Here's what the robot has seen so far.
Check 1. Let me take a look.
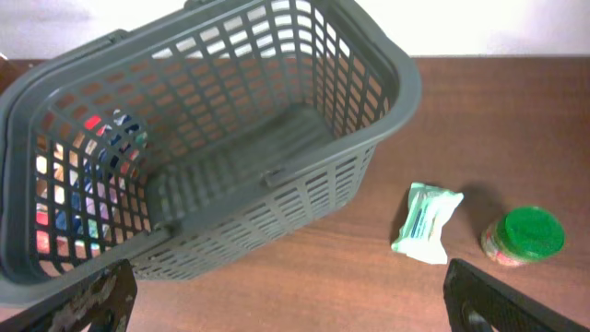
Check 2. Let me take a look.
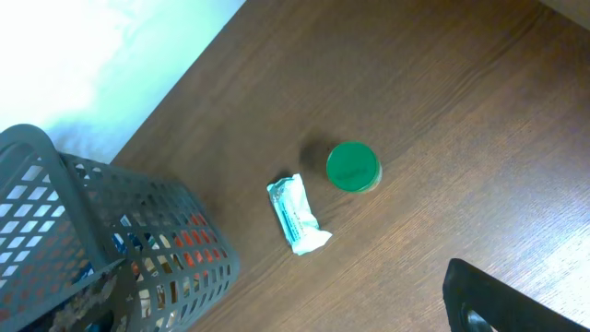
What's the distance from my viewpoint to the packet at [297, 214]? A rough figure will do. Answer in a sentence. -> The distance between the lens and the packet at [297, 214] is 45 centimetres.
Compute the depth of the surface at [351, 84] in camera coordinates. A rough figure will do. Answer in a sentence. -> From the lens, the surface at [351, 84] is about 49 centimetres away.
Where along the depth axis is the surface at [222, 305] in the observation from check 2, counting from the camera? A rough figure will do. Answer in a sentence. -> From where the picture was taken, the surface at [222, 305] in the observation from check 2 is about 52 centimetres away.
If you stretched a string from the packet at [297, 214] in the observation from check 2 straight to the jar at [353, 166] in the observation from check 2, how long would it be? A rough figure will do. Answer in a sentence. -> The distance of the packet at [297, 214] in the observation from check 2 from the jar at [353, 166] in the observation from check 2 is about 12 centimetres.
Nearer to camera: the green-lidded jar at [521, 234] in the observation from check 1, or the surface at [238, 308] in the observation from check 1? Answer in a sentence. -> Of the green-lidded jar at [521, 234] in the observation from check 1 and the surface at [238, 308] in the observation from check 1, the one in front from the camera's view is the green-lidded jar at [521, 234] in the observation from check 1.
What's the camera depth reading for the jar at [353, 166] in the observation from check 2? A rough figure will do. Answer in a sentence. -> The camera is separated from the jar at [353, 166] in the observation from check 2 by 39 centimetres.
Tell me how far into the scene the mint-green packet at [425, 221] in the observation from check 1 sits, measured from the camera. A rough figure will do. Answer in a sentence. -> The camera depth at the mint-green packet at [425, 221] in the observation from check 1 is 45 centimetres.
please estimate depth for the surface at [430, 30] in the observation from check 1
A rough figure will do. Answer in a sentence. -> The camera is separated from the surface at [430, 30] in the observation from check 1 by 59 centimetres.
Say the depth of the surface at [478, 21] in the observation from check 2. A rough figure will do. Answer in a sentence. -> The surface at [478, 21] in the observation from check 2 lies at roughly 43 centimetres from the camera.
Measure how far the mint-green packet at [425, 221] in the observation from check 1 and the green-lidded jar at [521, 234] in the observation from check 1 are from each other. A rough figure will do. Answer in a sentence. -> A straight line from the mint-green packet at [425, 221] in the observation from check 1 to the green-lidded jar at [521, 234] in the observation from check 1 would be 11 centimetres long.
